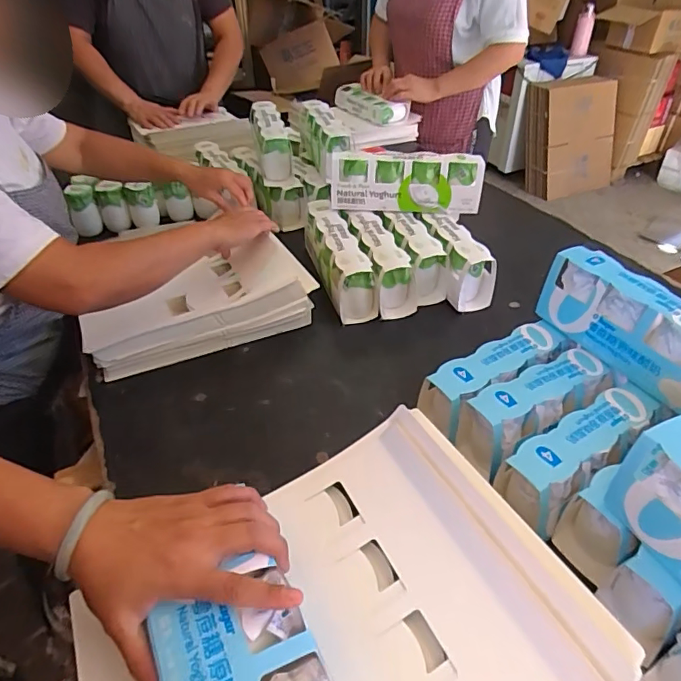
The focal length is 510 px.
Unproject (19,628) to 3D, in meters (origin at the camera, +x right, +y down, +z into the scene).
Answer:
(-0.764, 0.686, 1.262)

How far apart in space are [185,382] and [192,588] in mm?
418

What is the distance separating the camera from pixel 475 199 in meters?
0.901

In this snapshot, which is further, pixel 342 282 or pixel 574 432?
pixel 342 282

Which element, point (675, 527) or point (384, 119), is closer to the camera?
point (675, 527)

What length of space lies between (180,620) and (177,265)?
411 mm

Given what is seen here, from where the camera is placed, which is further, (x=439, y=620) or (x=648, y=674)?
(x=648, y=674)

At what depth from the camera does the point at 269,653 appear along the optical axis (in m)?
0.339

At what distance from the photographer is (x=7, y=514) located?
362mm

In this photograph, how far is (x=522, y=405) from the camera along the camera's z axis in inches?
22.29

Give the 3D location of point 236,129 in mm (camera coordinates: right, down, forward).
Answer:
(-264, -538, 1284)

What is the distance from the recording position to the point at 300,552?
0.447m

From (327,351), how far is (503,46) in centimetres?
108.0

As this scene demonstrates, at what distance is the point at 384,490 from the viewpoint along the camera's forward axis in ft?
1.553

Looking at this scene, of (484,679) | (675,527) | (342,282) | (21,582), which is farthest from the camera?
(21,582)

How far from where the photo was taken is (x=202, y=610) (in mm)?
356

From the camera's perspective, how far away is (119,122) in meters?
1.448

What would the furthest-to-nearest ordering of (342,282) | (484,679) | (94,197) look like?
(94,197)
(342,282)
(484,679)

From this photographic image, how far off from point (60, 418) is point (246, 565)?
55.8cm

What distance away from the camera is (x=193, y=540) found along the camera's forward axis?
1.214ft

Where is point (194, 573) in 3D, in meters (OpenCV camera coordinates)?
(-0.099, 0.157, 0.354)

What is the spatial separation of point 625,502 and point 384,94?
132.5 cm

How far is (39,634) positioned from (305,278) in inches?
44.81
